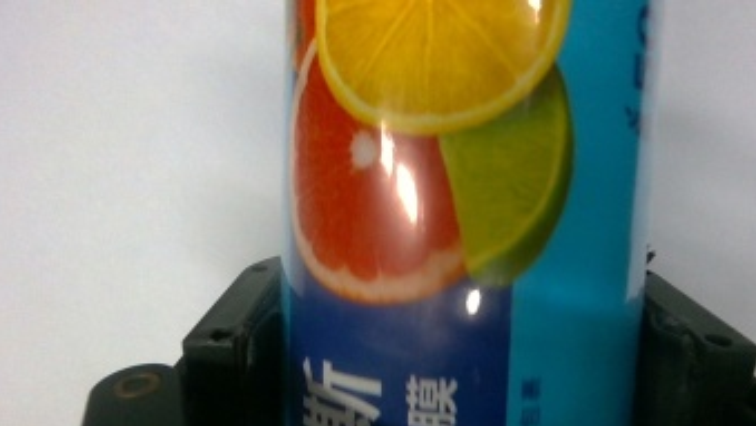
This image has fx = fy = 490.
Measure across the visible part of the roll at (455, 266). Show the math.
Physical span: about 5.4 cm
Endpoints: (286, 265), (643, 268)
Span in pixels = sqrt((643 - 286)^2 + (268 - 265)^2) = 357 px
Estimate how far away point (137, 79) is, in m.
0.199
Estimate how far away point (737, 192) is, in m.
0.164
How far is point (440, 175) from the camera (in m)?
0.065
